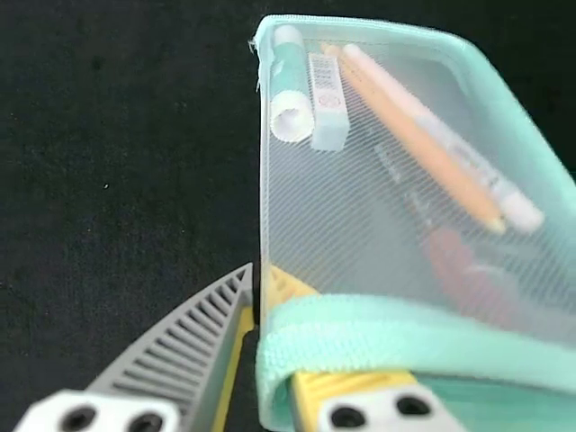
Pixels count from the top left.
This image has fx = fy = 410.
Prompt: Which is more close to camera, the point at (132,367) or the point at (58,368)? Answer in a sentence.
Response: The point at (132,367) is in front.

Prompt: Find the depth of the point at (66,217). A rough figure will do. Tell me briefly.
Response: Approximately 27cm.

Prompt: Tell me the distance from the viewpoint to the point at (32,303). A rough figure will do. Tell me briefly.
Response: Roughly 28cm.

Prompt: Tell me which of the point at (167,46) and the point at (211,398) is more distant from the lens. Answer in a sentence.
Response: The point at (167,46) lies farther out.

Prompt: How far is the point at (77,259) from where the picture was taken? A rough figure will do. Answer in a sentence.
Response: That's 27cm.

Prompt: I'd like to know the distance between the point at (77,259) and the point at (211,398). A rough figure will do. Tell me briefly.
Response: Just about 22cm.

